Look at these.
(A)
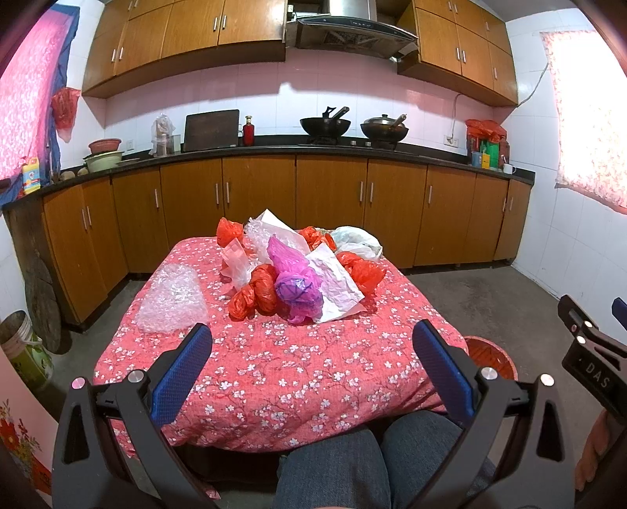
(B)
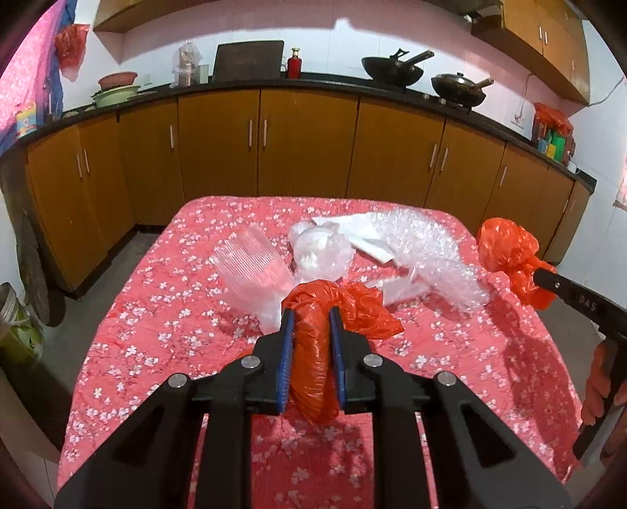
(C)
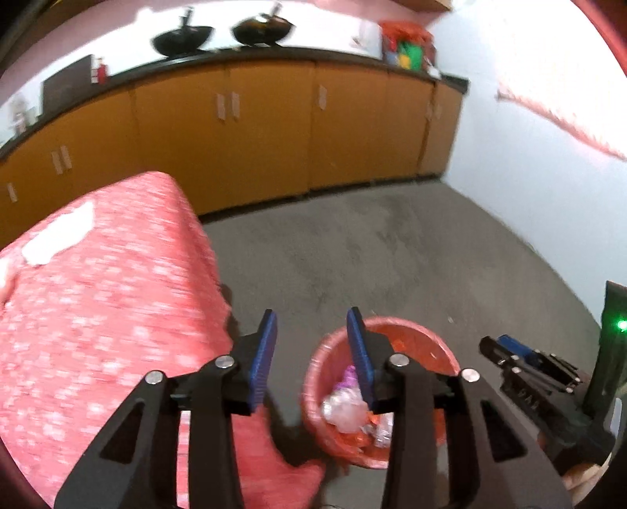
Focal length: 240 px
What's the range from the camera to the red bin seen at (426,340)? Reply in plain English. In this image, the depth of the red bin seen at (426,340) is roughly 407 millimeters.
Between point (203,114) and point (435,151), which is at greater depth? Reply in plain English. When point (203,114) and point (435,151) are compared by camera distance, the farther is point (435,151).
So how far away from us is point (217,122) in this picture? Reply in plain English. The camera sees point (217,122) at a depth of 809 millimeters.
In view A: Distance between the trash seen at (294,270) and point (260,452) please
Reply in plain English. The 3D distance between the trash seen at (294,270) and point (260,452) comes to 272 millimeters.
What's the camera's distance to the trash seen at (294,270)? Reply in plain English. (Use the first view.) The distance between the lens and the trash seen at (294,270) is 369 millimeters.
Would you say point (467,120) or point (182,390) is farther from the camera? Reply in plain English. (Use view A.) Ranking point (467,120) and point (182,390) by depth, the farther comes out as point (467,120).
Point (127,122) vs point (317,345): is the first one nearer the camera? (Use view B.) No.
